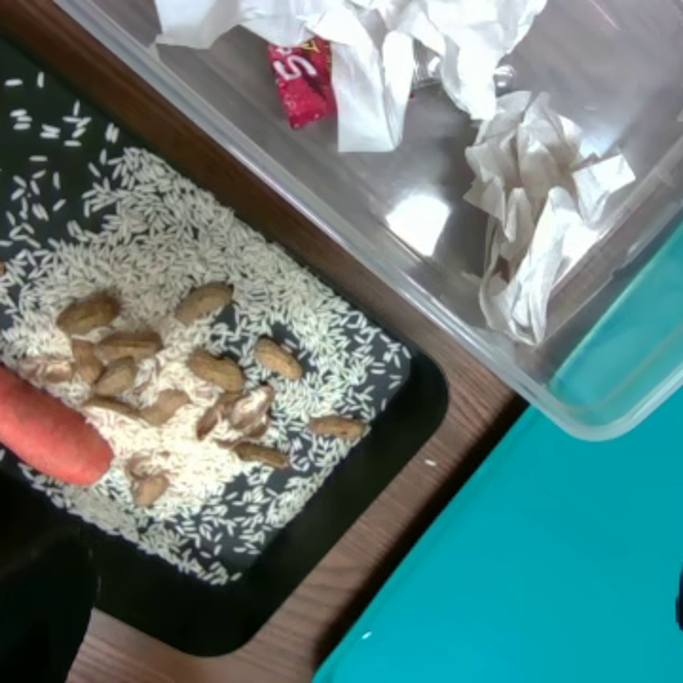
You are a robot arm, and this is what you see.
- If a printer prints this photo starting from its bottom edge, which of the carrot or the red wrapper gets printed first?
[1] the red wrapper
[2] the carrot
- [2] the carrot
- Of the two upright gridlines in a rule-of-thirds overlay, which one, right or left, is more distant from the carrot?
[1] left
[2] right
- [2] right
- After turning this image a quarter turn counterclockwise, is the carrot below or above the red wrapper?
[1] below
[2] above
- [1] below
